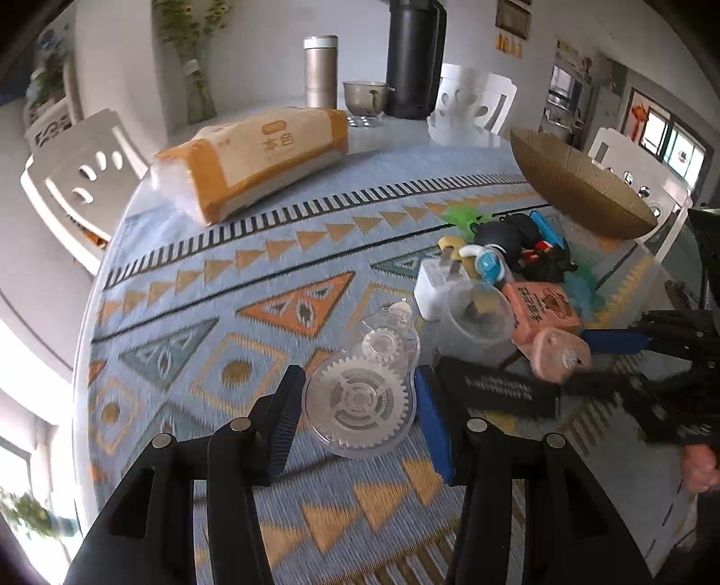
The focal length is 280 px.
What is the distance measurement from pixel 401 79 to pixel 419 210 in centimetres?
43.9

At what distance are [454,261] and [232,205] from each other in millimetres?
191

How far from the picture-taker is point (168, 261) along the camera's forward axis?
7.78 inches

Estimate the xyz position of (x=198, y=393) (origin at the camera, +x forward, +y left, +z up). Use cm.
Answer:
(13.1, 8.9, -5.2)

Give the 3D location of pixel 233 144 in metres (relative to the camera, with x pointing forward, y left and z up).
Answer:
(0.196, 0.107, 0.136)

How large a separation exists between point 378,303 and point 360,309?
13 mm

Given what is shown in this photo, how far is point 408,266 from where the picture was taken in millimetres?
201

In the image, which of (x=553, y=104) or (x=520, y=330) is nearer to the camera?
(x=520, y=330)

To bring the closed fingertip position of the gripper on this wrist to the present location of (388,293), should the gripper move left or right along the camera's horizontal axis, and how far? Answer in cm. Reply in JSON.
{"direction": "right", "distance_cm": 2.1}

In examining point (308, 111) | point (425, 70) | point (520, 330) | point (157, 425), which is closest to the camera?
point (157, 425)

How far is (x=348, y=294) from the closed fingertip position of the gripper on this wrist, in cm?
6.5

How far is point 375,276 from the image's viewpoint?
194 mm

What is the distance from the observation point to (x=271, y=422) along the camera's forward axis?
7.9 centimetres

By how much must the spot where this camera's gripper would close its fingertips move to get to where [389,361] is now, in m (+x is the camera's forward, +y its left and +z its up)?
(-0.012, -0.014, 0.008)

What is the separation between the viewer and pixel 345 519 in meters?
0.097

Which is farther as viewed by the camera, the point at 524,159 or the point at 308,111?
the point at 524,159

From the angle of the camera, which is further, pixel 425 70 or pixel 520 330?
pixel 425 70

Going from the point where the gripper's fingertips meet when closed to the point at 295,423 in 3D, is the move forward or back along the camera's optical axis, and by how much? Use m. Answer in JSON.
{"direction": "back", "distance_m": 0.032}

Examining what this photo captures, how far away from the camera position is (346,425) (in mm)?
100

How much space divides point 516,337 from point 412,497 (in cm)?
11.4

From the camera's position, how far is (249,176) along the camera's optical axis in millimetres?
219

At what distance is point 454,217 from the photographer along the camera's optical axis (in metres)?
0.235

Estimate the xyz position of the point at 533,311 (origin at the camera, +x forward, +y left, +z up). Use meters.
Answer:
(0.153, -0.114, -0.007)

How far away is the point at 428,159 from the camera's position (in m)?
0.344

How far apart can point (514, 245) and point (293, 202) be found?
0.201m

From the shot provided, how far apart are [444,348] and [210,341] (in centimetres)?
14.3

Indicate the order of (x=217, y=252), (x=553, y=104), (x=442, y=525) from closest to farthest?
(x=442, y=525)
(x=217, y=252)
(x=553, y=104)
